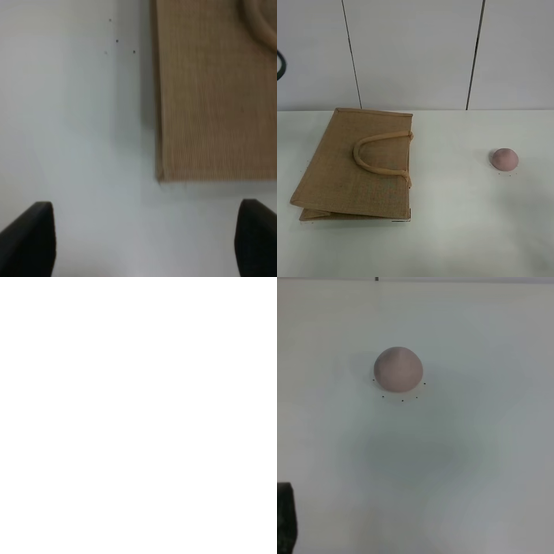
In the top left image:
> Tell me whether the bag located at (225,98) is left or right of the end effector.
That's right.
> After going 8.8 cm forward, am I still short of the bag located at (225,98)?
Yep
